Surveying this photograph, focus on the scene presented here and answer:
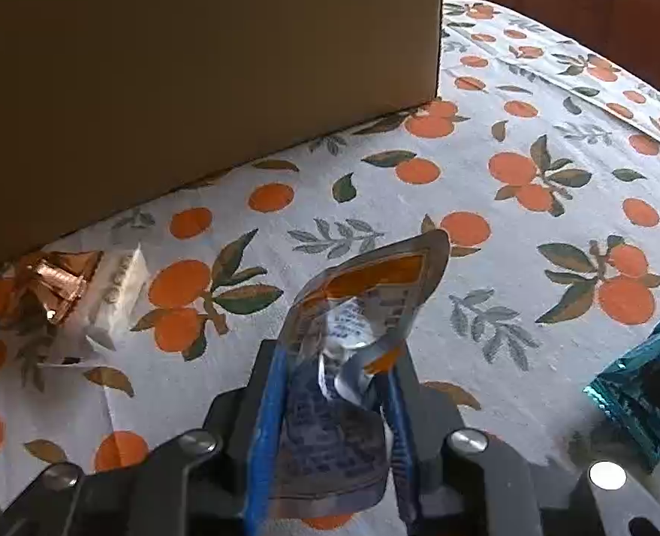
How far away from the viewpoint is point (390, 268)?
12.4cm

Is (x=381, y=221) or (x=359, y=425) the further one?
(x=381, y=221)

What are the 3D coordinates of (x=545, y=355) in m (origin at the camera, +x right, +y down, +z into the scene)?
(0.073, 0.031, 0.143)

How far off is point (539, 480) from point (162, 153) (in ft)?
0.632

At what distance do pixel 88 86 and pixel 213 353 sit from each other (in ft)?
0.380

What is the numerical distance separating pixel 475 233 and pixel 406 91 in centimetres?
10.1

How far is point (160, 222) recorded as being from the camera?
0.663ft

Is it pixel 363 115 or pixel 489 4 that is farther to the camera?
pixel 489 4

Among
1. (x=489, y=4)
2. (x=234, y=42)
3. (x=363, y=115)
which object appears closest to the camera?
(x=234, y=42)

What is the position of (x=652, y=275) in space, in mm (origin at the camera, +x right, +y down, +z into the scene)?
(134, 6, 158)

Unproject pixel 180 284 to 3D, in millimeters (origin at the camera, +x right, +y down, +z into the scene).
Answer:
(-59, 7, 177)

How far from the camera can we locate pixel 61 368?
152mm

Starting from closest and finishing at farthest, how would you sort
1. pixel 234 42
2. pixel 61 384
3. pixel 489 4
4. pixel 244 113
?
pixel 61 384 < pixel 234 42 < pixel 244 113 < pixel 489 4

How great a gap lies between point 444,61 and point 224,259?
21.5cm

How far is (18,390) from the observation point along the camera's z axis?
145mm

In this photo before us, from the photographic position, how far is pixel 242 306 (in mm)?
168

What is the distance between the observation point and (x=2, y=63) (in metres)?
0.129

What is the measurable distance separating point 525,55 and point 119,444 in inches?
13.62

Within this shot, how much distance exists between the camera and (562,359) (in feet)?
0.462

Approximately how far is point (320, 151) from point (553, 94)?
0.158 metres

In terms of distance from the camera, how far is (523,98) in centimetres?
25.2

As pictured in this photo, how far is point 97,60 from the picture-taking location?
150mm
